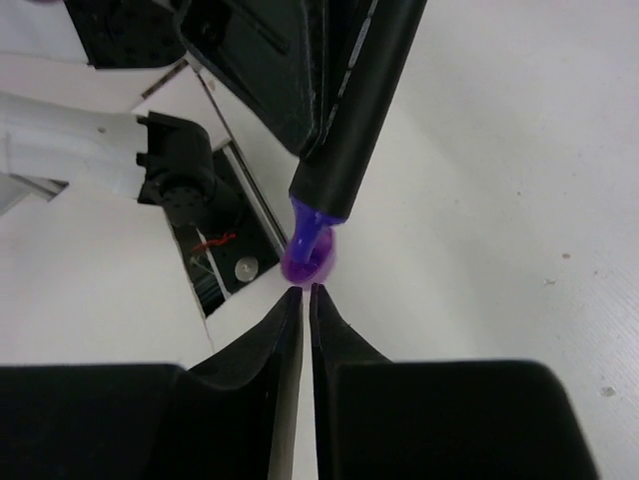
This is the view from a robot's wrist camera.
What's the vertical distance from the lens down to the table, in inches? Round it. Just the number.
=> 15
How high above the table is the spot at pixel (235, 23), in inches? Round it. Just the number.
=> 11
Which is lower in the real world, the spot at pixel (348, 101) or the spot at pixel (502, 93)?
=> spot at pixel (502, 93)
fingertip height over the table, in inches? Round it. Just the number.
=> 9
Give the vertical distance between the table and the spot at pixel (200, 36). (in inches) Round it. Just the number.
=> 11
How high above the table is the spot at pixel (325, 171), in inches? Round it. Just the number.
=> 11
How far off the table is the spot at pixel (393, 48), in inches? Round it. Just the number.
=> 11
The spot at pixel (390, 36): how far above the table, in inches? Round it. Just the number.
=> 11
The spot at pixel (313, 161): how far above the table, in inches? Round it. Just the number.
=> 11
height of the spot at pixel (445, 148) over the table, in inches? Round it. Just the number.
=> 0
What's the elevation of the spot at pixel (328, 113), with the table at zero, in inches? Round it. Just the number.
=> 11
